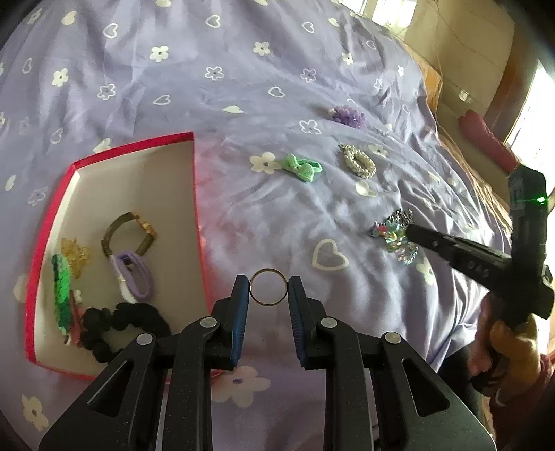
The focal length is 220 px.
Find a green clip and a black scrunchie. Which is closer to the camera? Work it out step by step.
Green clip: pixel (305, 168), depth ≈ 26.5 cm
Black scrunchie: pixel (141, 315), depth ≈ 13.5 cm
Comparison: 13.5 < 26.5
Closer to the camera: black scrunchie
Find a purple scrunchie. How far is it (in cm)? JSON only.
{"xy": [346, 115], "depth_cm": 39.0}
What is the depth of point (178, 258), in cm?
18.6
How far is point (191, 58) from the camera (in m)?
0.347
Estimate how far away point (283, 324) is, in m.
0.163
